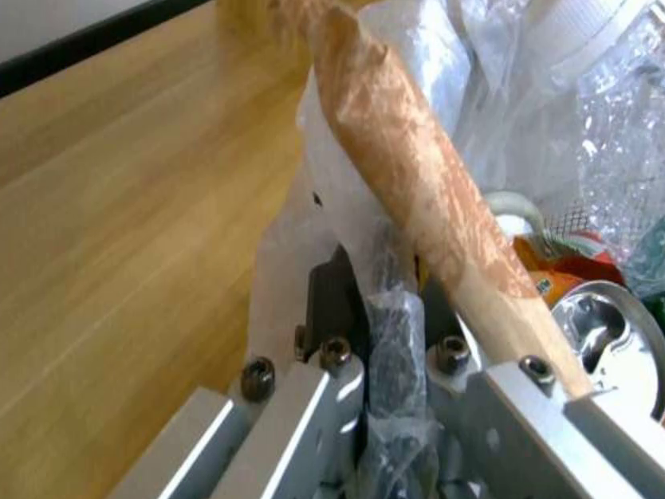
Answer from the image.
> How distant is the surface at 236,4 from the surface at 286,156? Report lengths in millimetres. Just the number.
257
> Now determine: the surface at 236,4 or the surface at 286,156, which is farther from the camera?
surface at 236,4
> Tell me how far into the scene the surface at 96,241 sits, measured from the camera. Report lengths in millimetres. Just the number.
354
> depth of the surface at 57,210
Report lengths in millimetres. Just the number.
361
> What is the distance between the camera and the surface at 13,225? Report lengths in millimetres. Just the number.
344
